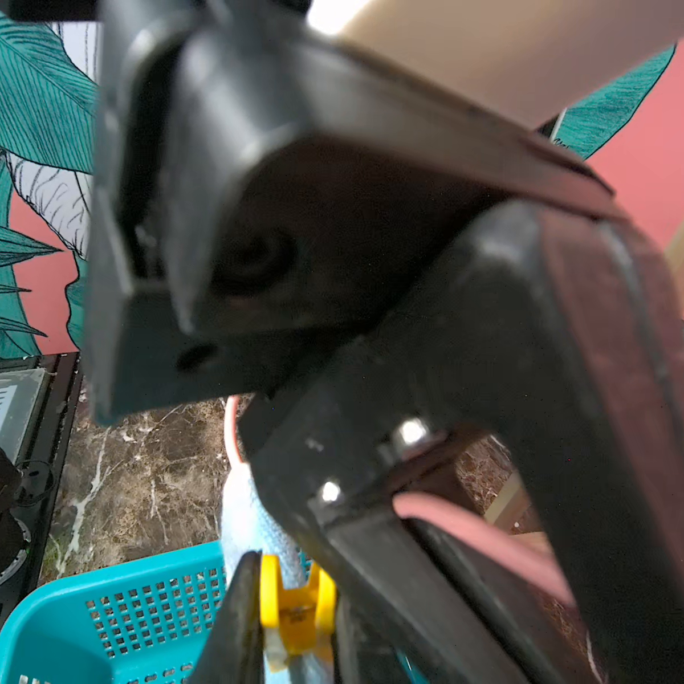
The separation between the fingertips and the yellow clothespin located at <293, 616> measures 1.6cm.
